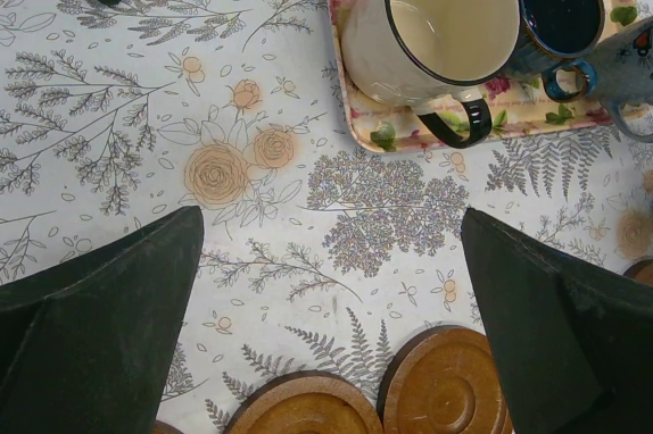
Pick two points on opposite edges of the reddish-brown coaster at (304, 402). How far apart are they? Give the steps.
Physical size ≈ 8.1 cm
Edge pixels: (245, 402), (369, 402)
Apparent size = 369 − 245 = 124 px
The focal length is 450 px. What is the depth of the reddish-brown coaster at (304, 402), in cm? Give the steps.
Depth = focal length × physical size / apparent size = 450 × 8.1 / 124 = 29.4 cm
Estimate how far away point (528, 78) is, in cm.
33.6
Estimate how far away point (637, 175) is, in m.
0.406
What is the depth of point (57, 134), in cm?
25.5
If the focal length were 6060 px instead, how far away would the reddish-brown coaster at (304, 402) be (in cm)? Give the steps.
Depth = focal length × physical size / apparent size = 6060 × 8.1 / 124 = 395.9 cm
